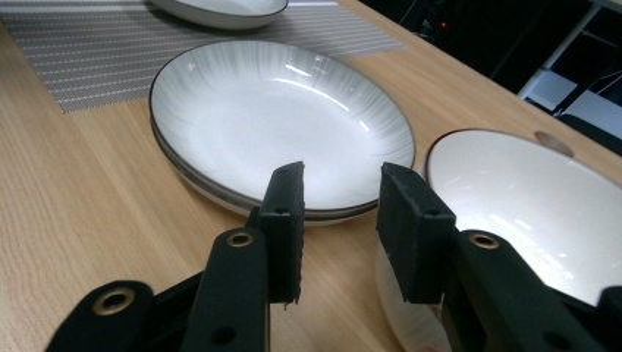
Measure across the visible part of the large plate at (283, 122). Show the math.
Physical span ≈ 16.9 cm
Edge pixels: (151, 112), (415, 151)
Span in the image = √((415 − 151)² + (151 − 112)²) = 267 px
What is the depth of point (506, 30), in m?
1.462
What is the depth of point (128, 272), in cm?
15.4
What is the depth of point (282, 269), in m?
0.075
